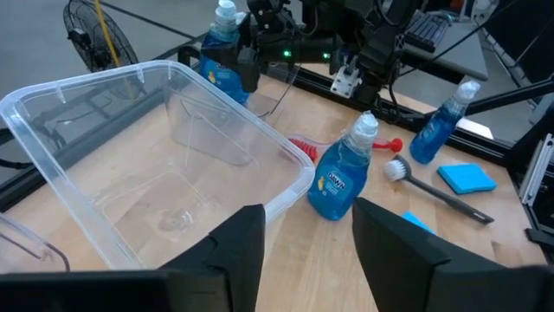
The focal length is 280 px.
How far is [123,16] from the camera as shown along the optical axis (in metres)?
2.735

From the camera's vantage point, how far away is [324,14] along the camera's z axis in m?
0.370

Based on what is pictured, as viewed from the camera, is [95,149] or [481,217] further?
[481,217]

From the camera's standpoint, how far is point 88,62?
5.247 feet

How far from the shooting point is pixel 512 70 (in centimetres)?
425.2

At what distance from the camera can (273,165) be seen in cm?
31.3

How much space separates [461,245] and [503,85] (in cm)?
431.4

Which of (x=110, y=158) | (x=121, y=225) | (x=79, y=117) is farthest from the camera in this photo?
(x=110, y=158)

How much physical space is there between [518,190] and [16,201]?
2.805 feet

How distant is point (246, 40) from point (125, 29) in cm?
273.3

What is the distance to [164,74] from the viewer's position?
0.358m

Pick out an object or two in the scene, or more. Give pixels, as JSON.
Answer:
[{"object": "plastic-wrapped white cap", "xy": [226, 11]}, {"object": "clear tub", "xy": [130, 165]}]

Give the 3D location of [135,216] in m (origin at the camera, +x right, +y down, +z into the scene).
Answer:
(-0.183, 0.073, 0.355)

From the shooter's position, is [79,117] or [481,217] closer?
[79,117]

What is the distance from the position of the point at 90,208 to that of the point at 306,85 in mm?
573

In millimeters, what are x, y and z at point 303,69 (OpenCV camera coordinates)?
(63, -230, 723)

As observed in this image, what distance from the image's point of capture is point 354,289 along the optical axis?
1.146ft

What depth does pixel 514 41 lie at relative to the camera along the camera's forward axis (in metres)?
4.267
